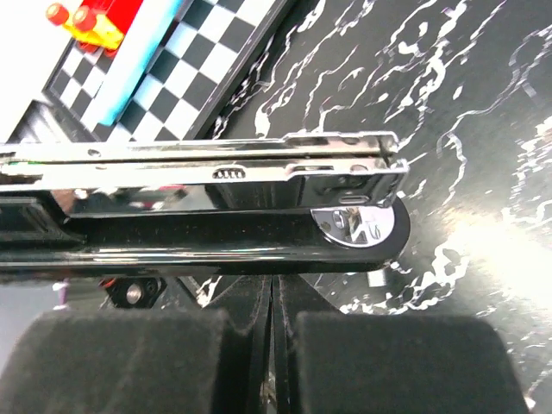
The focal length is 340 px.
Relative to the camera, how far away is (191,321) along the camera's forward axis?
0.033 m

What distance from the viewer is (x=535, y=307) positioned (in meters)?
0.231

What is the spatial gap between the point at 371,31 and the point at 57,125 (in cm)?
47.4

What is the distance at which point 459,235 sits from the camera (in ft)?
0.848

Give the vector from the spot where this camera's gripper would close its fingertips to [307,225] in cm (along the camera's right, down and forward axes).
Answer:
(1.2, -1.5, -3.7)

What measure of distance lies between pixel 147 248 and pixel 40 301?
1.545ft

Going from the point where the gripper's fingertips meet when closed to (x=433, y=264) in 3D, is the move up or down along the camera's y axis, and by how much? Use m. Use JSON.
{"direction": "down", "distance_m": 0.022}

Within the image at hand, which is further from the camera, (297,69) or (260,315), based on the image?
(297,69)

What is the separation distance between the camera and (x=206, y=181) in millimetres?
89

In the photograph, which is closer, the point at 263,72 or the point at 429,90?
the point at 429,90

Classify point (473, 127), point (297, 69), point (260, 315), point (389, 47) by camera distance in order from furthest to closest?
point (297, 69)
point (389, 47)
point (473, 127)
point (260, 315)

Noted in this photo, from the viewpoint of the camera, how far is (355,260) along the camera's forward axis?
0.108 meters

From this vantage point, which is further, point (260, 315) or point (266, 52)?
point (266, 52)

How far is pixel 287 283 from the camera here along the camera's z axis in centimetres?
10.1

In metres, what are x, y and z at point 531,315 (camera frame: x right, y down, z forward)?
(0.177, 0.073, 0.232)

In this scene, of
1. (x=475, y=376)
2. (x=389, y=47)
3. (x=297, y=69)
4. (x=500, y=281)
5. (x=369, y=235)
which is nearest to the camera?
(x=475, y=376)

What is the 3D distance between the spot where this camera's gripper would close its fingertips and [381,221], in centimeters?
5.4

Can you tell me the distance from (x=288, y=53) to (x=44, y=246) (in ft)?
1.027

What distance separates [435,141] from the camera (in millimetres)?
277

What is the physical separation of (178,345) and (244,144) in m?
0.071

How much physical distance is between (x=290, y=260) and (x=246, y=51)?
1.004 ft

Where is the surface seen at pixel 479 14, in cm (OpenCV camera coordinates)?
(16.8, -16.3, 27.8)

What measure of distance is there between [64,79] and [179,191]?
0.527 meters

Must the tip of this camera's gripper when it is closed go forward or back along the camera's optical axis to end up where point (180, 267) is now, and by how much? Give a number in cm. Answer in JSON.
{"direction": "back", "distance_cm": 3.8}

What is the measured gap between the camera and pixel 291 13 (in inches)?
14.15

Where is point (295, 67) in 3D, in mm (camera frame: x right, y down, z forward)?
(19, -147, 346)

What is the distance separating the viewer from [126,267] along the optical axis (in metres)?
0.111
